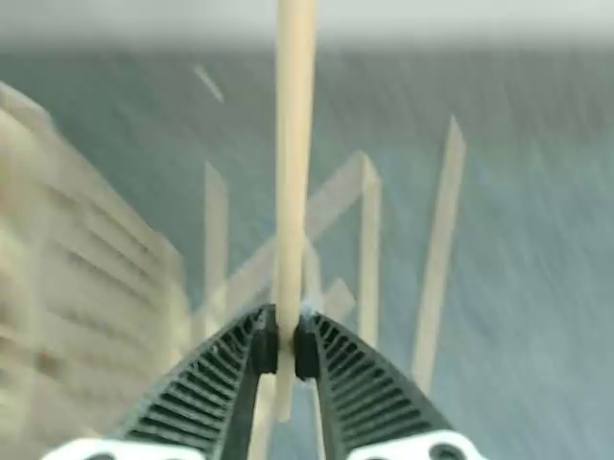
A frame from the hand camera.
<question>Given the surface at [524, 164] and the surface at [90, 68], return the one closer to the camera. Format: JSON</question>
<answer>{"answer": "surface at [524, 164]"}</answer>
<question>Of the two, the surface at [519, 298] and the surface at [196, 80], which one is farther back? Format: JSON</question>
<answer>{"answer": "surface at [196, 80]"}</answer>
<question>between the surface at [156, 43] and the surface at [522, 249] which is further from camera
Format: JSON</question>
<answer>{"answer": "surface at [156, 43]"}</answer>
<question>At what distance from the camera does the surface at [218, 117] appear (metres)? Format: JSON</question>
<answer>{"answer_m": 0.424}</answer>
